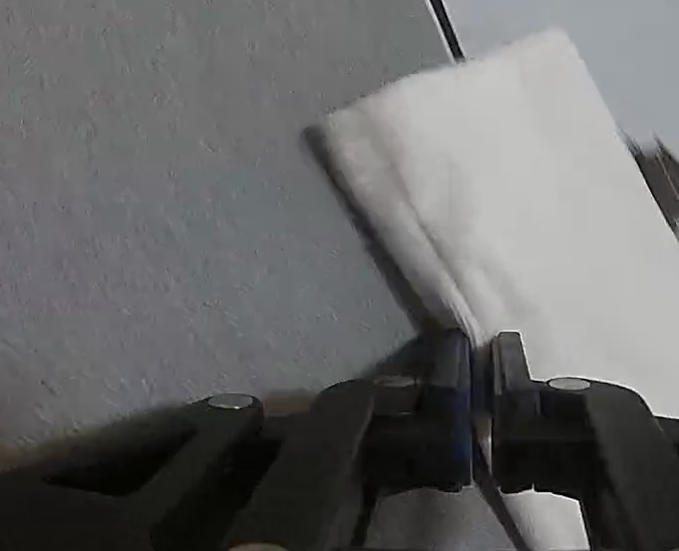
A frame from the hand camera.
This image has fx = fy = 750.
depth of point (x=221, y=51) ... 7 inches
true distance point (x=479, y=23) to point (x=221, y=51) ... 4 inches
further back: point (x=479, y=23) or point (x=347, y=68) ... Point (x=479, y=23)
